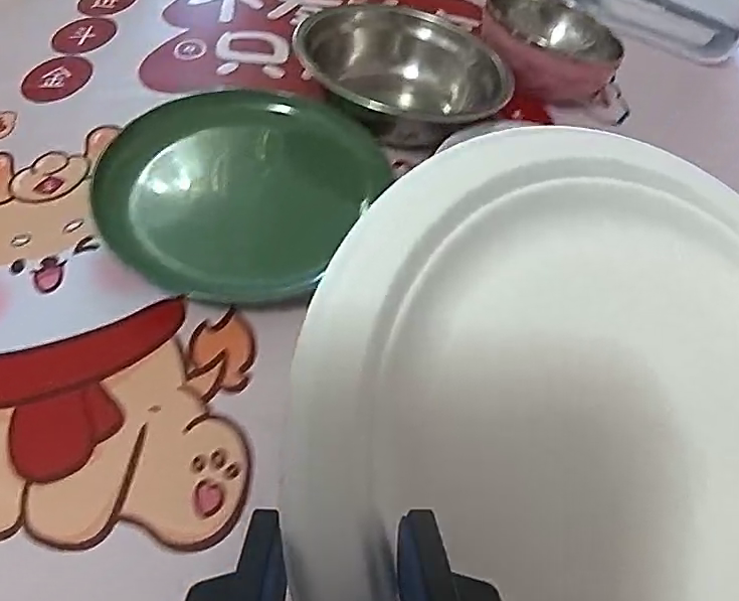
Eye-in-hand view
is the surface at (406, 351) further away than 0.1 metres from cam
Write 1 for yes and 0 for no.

1

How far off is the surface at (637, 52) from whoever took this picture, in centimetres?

Somewhere near 62.3 centimetres.

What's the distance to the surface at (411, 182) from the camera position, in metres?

Its depth is about 0.162 metres.

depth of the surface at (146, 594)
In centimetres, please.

Maybe 22.2 centimetres.

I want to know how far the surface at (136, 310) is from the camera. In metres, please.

About 0.303 metres from the camera.

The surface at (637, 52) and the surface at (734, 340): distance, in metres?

Close to 0.563 metres.

